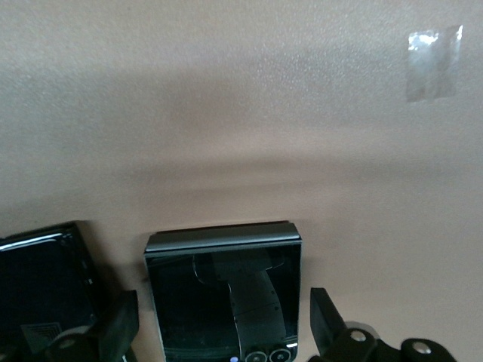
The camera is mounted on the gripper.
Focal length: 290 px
Q: Working rightmost-first in the camera view, which should be grasped before the other, the small square black flip phone seen at (223, 290) or the long black slab phone seen at (42, 283)?
A: the small square black flip phone
Q: Which direction should the long black slab phone seen at (42, 283) be nudged, right or left, to bring it sideways toward the small square black flip phone seen at (223, 290) in the picture?
A: right
